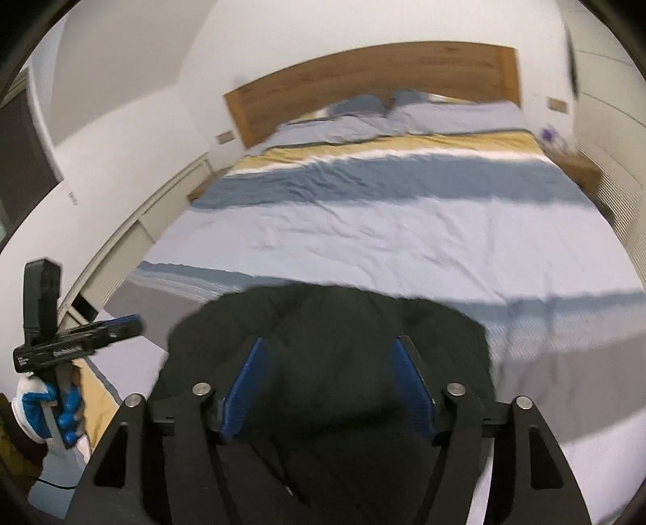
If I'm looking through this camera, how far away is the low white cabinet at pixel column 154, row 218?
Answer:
roughly 56.2in
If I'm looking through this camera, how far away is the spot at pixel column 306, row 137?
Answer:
roughly 45.2in
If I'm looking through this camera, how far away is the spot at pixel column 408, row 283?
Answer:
roughly 17.4in
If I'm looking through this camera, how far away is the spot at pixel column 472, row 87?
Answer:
roughly 35.2in
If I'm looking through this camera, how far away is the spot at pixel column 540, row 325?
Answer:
roughly 11.4in
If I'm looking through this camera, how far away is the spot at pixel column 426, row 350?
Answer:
roughly 10.6in
